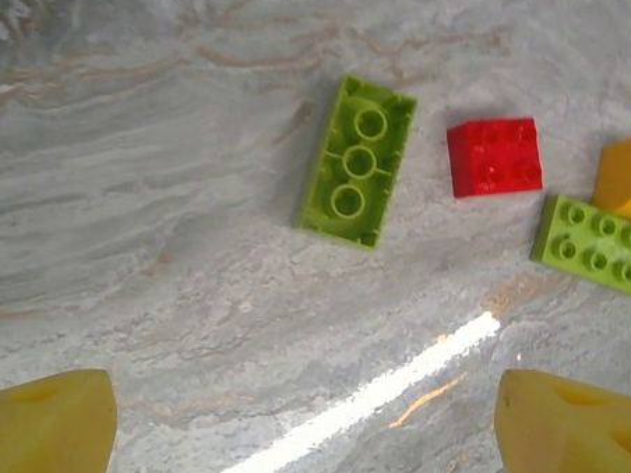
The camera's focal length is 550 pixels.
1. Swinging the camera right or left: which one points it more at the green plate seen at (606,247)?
Right.
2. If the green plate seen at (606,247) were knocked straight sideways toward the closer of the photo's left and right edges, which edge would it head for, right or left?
Right.
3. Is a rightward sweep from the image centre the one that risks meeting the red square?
Yes.
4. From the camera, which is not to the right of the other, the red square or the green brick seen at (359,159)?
The green brick.
